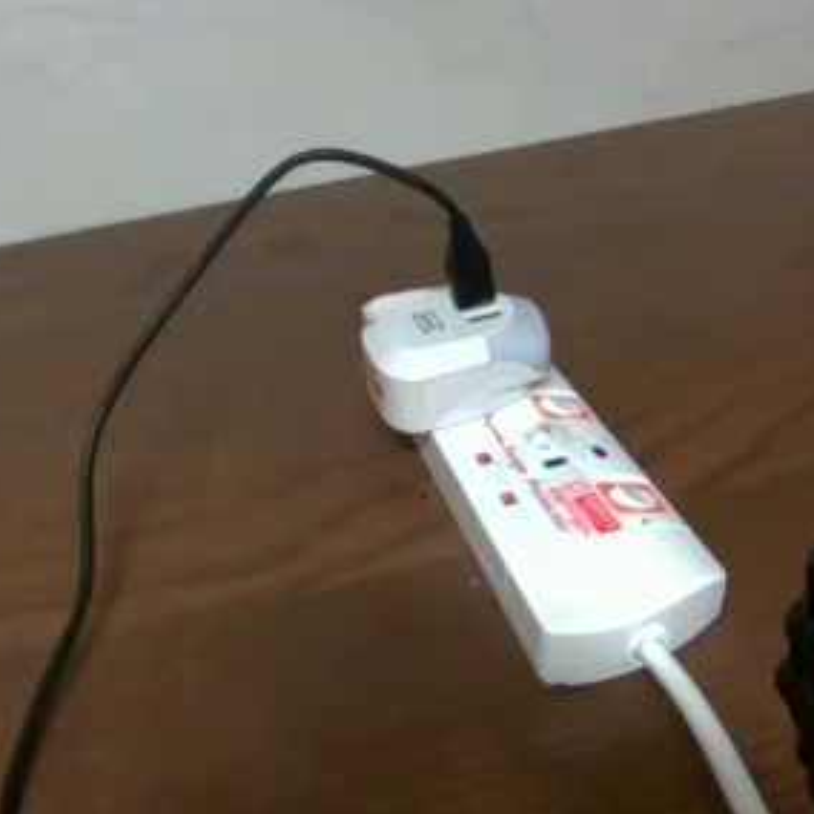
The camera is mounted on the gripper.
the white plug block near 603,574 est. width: 2.5 inches
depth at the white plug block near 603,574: 11.1 inches
